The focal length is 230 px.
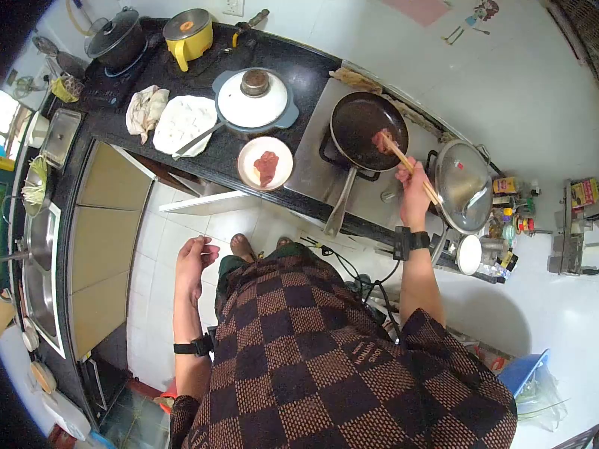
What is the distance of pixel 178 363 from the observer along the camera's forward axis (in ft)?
1.129

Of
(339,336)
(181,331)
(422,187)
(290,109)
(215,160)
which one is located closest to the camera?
(339,336)

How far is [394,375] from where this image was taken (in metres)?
0.194

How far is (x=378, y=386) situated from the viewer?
7.26 inches

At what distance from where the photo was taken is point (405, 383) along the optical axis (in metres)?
0.179

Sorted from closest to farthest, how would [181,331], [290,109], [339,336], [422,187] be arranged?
[339,336]
[181,331]
[422,187]
[290,109]

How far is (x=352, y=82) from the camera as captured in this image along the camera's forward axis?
2.255 ft

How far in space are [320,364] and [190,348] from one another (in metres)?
0.286

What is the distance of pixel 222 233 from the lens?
136.2 centimetres

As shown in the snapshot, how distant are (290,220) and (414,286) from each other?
1.054m

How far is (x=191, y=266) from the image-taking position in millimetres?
420

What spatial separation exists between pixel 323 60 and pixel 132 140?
2.422 ft

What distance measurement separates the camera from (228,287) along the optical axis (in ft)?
1.717

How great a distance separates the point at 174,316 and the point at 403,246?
0.484 meters

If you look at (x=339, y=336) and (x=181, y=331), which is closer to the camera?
(x=339, y=336)

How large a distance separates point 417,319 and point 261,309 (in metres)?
0.262

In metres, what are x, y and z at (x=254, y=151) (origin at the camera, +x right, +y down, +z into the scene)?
(-0.133, -0.207, 0.631)

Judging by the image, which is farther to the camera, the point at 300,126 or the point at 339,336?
the point at 300,126

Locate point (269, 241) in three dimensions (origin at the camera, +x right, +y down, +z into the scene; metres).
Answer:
(-0.190, 0.108, 1.458)

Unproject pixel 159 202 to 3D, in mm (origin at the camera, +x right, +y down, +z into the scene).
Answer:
(-913, -139, 1289)

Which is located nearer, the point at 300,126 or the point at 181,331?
the point at 181,331

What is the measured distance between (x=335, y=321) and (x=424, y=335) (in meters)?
0.147

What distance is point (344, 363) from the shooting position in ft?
0.745
